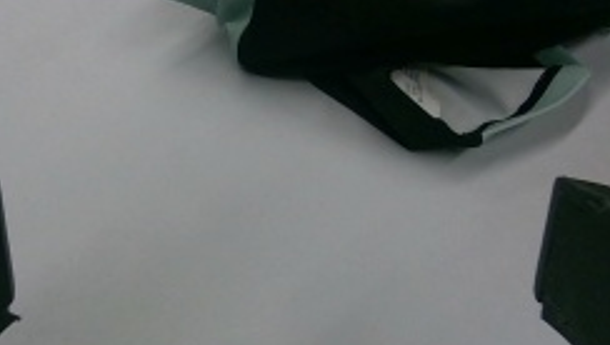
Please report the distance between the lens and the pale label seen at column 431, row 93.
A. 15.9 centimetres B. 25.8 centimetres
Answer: B.
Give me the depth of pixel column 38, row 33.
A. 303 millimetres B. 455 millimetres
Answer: A.
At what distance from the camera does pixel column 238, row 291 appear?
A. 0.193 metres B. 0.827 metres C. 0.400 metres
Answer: A.
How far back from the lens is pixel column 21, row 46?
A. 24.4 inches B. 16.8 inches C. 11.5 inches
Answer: C.
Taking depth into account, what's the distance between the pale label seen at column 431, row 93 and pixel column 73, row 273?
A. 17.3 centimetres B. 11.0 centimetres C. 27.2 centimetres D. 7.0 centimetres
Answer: A.
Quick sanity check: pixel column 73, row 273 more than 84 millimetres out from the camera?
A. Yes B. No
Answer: A.
